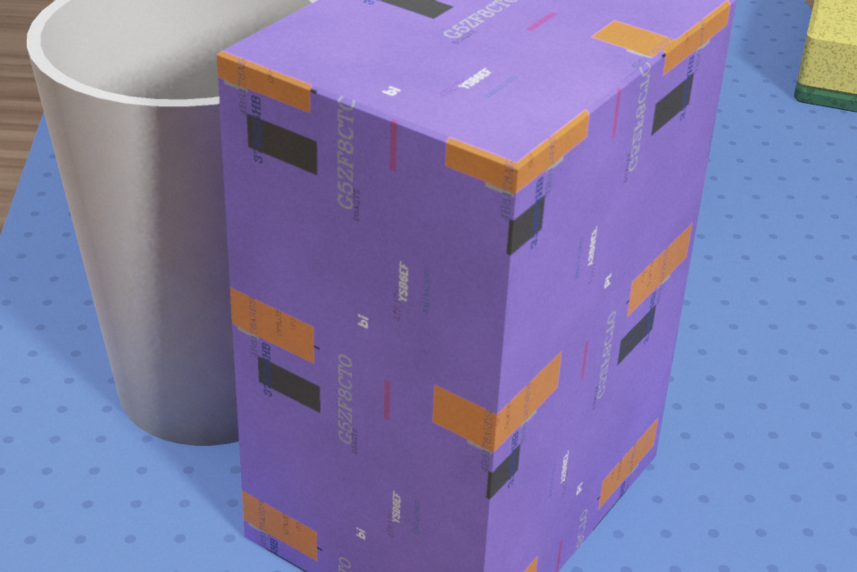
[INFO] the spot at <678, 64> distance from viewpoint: 11.1 inches.
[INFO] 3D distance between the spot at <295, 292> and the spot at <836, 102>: 12.2 inches.
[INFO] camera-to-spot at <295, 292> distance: 11.3 inches.
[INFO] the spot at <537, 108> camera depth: 10.0 inches.
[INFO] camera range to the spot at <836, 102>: 20.8 inches.
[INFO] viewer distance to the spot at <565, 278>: 10.7 inches.
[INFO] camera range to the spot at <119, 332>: 13.9 inches.
